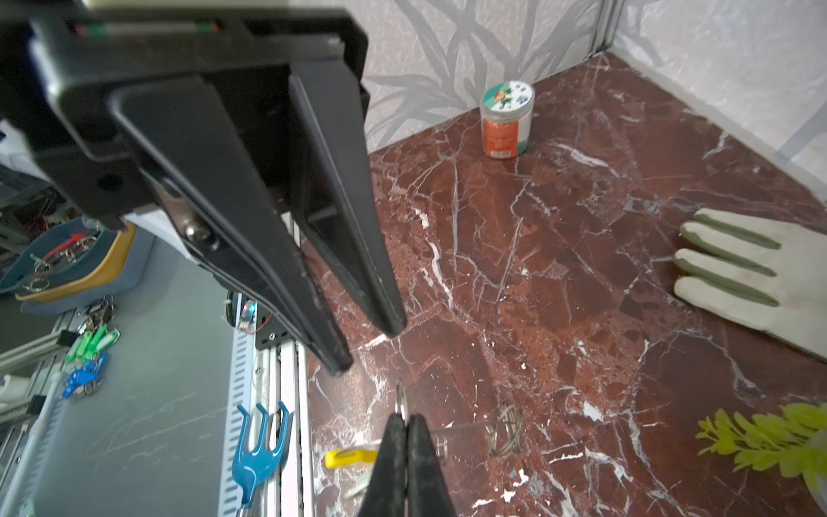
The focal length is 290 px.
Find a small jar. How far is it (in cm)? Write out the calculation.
Position in the image: (506, 103)
Edge pixels: (481, 119), (530, 119)
Size in pixels = 530 - 481 = 49 px
Real size ≈ 7.9 cm
Depth = focal length · real size / size in pixels = 290 · 7.9 / 49 = 46.8 cm
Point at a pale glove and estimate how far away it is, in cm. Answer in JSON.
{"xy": [745, 288], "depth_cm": 32.3}
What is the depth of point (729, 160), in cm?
41.7
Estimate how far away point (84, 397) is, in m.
0.516
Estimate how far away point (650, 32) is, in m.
0.544
